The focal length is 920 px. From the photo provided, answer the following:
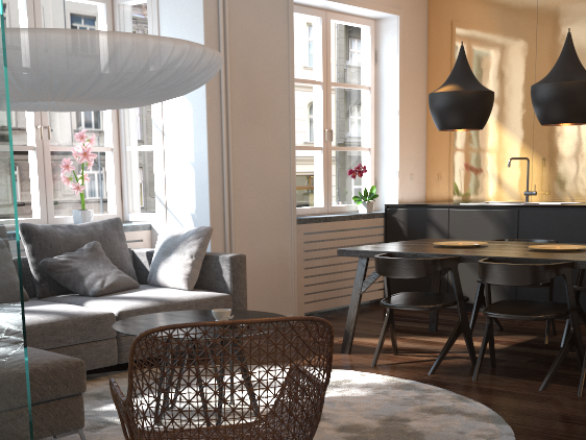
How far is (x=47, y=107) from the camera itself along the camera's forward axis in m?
4.10

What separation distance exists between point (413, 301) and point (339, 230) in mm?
2554

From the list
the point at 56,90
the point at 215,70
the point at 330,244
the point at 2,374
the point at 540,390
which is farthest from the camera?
the point at 330,244

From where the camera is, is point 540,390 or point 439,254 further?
point 439,254

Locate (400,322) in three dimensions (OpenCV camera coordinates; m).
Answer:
(0.85, 0.80, 7.20)

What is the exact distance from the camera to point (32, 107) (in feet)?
13.3

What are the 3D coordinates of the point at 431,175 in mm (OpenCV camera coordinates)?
(1279, -398, 8718)

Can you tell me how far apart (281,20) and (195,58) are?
3649 mm

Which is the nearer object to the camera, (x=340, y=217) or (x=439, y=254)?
(x=439, y=254)

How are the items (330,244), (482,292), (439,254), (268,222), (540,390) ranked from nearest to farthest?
(540,390) → (439,254) → (482,292) → (268,222) → (330,244)

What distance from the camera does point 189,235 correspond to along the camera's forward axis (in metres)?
6.07

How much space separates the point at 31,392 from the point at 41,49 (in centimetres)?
133

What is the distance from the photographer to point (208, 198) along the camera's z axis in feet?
21.6

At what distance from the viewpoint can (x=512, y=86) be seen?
26.8ft

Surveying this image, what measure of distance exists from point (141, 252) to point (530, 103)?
3656 millimetres

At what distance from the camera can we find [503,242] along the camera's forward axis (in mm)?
6289

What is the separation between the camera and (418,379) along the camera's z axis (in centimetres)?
517

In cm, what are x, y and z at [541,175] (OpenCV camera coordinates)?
(212, -36, 802)

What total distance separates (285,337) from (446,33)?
621cm

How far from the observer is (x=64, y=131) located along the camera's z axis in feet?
177

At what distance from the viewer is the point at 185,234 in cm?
611

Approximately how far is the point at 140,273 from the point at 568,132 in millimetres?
3777

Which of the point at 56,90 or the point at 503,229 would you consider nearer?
the point at 56,90
